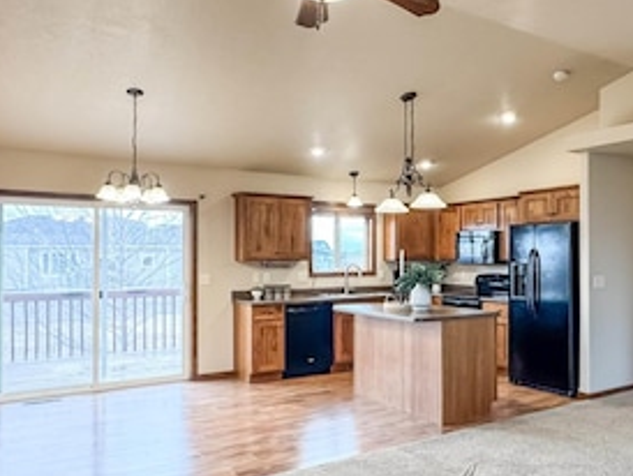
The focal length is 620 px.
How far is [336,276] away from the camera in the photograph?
8.80 meters

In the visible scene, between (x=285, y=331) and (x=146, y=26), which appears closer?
(x=146, y=26)

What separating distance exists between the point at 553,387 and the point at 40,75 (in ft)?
17.6

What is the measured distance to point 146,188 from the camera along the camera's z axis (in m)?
7.01

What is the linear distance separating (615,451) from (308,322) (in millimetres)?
4436

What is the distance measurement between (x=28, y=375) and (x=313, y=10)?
5.70 m

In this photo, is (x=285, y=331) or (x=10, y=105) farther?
(x=285, y=331)

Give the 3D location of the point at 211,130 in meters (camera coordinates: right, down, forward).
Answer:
(-0.96, -1.07, 6.90)

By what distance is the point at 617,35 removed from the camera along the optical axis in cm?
441

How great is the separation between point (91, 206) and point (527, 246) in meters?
4.81

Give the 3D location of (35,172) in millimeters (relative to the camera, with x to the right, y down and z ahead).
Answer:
(-2746, -637, 7376)

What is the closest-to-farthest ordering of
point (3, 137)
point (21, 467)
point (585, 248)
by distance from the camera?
point (21, 467) → point (585, 248) → point (3, 137)

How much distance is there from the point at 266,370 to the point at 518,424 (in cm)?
351

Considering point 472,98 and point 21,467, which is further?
point 472,98

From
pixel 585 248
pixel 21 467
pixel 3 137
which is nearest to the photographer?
pixel 21 467

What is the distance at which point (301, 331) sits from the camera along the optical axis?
7.87 metres

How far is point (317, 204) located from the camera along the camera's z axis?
340 inches

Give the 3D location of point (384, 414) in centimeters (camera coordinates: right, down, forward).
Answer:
(66, 162, 561)

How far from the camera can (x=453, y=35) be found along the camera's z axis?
5.11 meters

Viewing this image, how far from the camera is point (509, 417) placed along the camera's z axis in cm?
526

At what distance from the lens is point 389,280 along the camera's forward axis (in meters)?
9.09

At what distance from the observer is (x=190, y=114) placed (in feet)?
21.3

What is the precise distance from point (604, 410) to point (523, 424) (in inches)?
35.8
